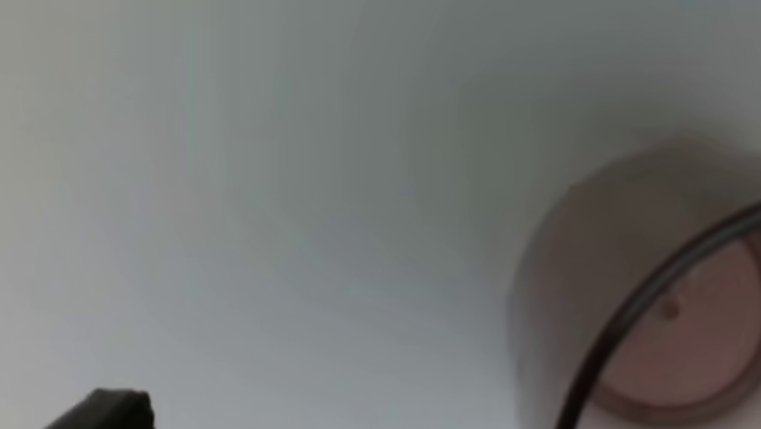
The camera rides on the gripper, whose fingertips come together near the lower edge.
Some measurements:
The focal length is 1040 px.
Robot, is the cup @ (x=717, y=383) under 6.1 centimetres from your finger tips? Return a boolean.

False

